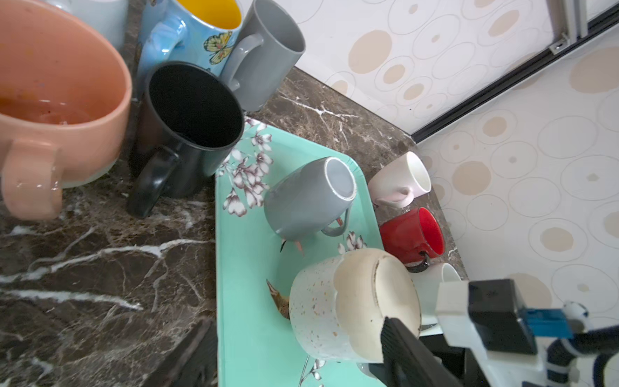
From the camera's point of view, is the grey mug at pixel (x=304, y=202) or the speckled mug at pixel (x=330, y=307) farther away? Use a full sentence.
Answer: Comparing the speckled mug at pixel (x=330, y=307) with the grey mug at pixel (x=304, y=202), the object at greater depth is the grey mug.
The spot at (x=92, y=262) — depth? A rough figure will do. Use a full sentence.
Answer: The spot at (x=92, y=262) lies at roughly 0.18 m from the camera.
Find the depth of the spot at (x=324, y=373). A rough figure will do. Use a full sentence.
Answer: From where the picture was taken, the spot at (x=324, y=373) is about 0.27 m away.
